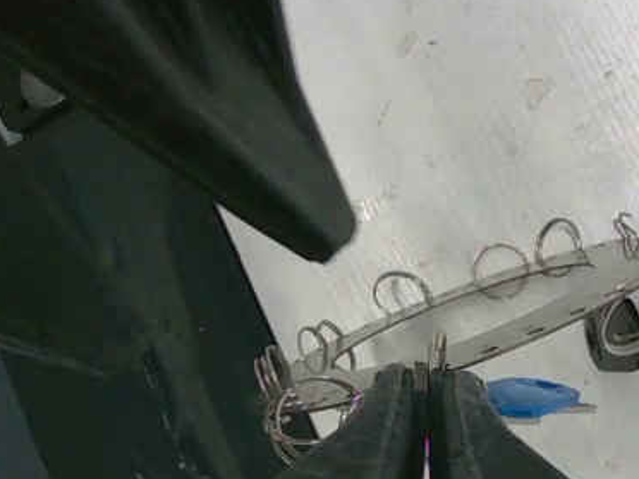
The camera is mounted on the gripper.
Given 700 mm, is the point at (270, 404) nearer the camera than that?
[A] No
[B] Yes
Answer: [B]
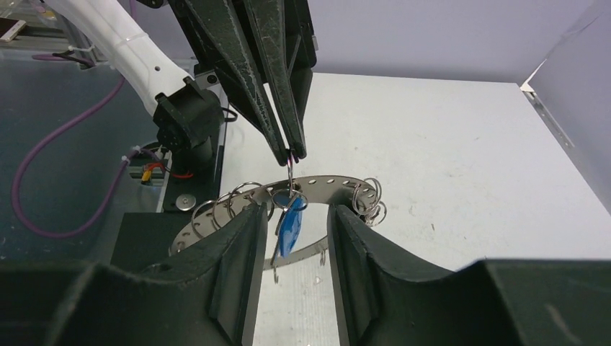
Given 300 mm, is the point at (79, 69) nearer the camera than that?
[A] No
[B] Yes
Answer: [A]
